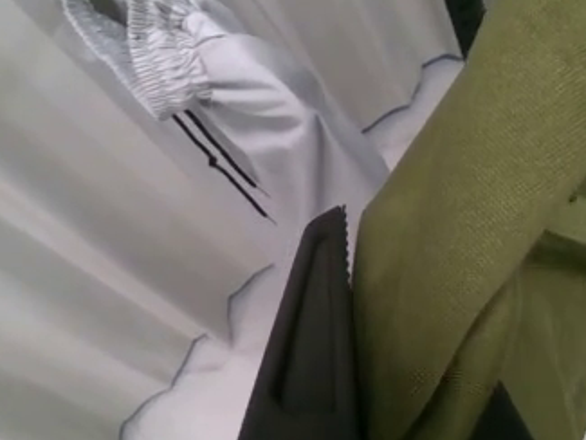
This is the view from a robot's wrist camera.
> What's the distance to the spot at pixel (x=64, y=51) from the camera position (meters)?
The estimated depth of the spot at pixel (x=64, y=51) from the camera is 1.03 meters.
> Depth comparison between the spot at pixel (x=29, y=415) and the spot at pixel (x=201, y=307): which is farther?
Ranking the spot at pixel (x=29, y=415) and the spot at pixel (x=201, y=307) by depth, the farther comes out as the spot at pixel (x=201, y=307).
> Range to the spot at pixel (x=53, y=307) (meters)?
The depth at the spot at pixel (x=53, y=307) is 1.23 meters.
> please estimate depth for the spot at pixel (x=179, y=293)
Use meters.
The range from the camera to the spot at pixel (x=179, y=293) is 1.40 meters.
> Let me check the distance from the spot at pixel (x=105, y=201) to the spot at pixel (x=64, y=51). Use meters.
A straight line from the spot at pixel (x=105, y=201) to the spot at pixel (x=64, y=51) would be 0.31 meters long.
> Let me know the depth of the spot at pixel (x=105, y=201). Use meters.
The distance between the lens and the spot at pixel (x=105, y=201) is 1.21 meters.
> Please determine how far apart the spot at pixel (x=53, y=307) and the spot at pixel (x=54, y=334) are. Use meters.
distance from the spot at pixel (x=53, y=307) to the spot at pixel (x=54, y=334) is roughly 0.07 meters
